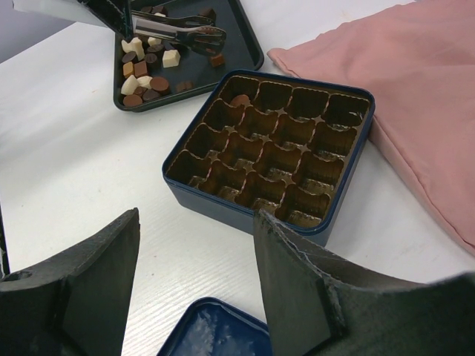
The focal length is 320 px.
Trimming one side off the image so that the part of the pink cloth @ (426, 53) is cut out, which side goes, the left or right?
Right
Someone facing the camera is told to glance toward the pink cloth @ (426, 53). With 12 o'clock straight ahead, should they glance nearer 9 o'clock or 3 o'clock?
9 o'clock
